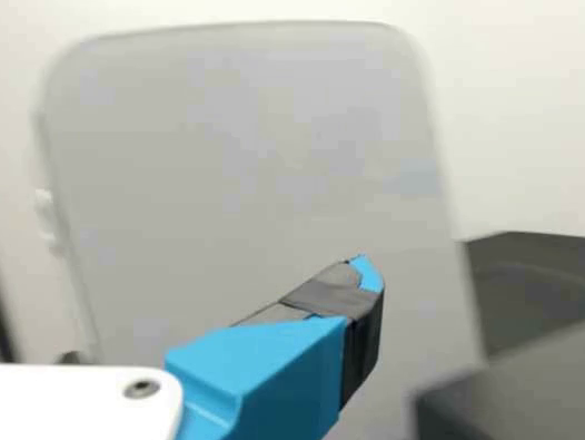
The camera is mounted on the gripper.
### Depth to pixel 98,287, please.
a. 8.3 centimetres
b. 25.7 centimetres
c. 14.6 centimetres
b

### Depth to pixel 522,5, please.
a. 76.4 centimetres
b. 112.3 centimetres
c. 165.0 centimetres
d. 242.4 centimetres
b

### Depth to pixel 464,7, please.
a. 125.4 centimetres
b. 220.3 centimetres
a

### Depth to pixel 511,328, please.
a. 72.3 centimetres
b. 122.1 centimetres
a

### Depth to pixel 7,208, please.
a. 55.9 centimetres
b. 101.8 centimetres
b

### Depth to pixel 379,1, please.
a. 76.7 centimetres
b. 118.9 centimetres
b

